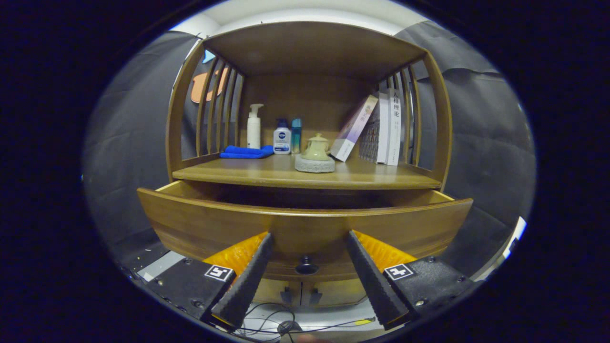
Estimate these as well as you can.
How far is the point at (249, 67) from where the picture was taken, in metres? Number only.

0.380

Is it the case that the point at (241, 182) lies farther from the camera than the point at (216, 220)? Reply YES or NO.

YES

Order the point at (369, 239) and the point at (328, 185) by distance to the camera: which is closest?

point at (369, 239)

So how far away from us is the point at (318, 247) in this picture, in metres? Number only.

0.145

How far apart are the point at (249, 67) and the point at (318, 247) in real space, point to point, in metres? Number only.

0.613

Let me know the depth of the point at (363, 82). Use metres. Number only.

0.481

